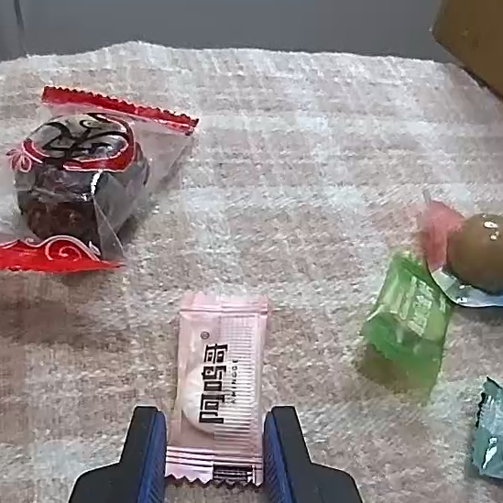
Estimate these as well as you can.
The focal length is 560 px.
### Looking through the camera, which side of the brown ball does the pink sachet near (223,333) not sit on, left or right? Answer in JSON.
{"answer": "right"}

### Would shifting the brown ball a little to the right in the picture bring it closer to the pink sachet near (223,333) there? Answer in JSON.
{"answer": "no"}

### If the image were displayed upside down on a monitor, which of the pink sachet near (223,333) or the brown ball would a viewer see further up the screen? Answer in JSON.
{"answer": "the pink sachet"}

